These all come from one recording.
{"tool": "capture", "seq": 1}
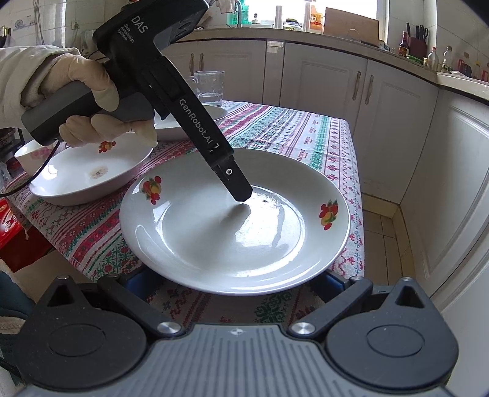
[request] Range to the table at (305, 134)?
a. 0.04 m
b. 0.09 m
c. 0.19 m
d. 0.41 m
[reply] d.
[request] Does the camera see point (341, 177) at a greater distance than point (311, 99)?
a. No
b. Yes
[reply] a.
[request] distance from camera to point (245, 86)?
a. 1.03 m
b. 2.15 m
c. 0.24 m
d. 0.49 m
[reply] a.
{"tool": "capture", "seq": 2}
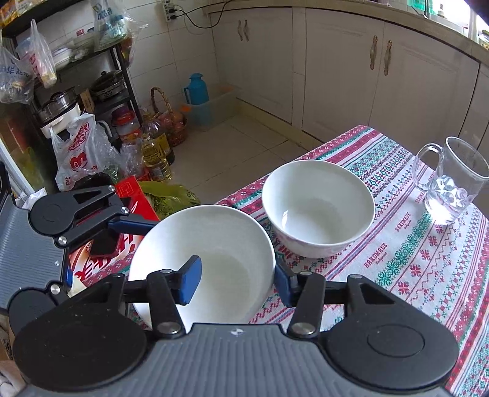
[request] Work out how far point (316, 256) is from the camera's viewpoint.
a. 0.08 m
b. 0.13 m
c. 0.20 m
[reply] c.
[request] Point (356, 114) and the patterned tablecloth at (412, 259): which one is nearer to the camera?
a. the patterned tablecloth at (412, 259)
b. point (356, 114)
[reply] a.
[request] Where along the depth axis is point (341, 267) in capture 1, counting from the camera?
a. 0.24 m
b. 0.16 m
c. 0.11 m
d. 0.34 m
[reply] b.
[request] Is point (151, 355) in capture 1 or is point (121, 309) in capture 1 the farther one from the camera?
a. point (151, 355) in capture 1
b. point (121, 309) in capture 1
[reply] b.
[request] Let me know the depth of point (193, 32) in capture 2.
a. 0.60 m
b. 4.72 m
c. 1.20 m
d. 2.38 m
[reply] c.
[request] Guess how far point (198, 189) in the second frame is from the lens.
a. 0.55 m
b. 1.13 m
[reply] b.
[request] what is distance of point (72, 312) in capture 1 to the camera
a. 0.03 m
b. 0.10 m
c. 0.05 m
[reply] c.
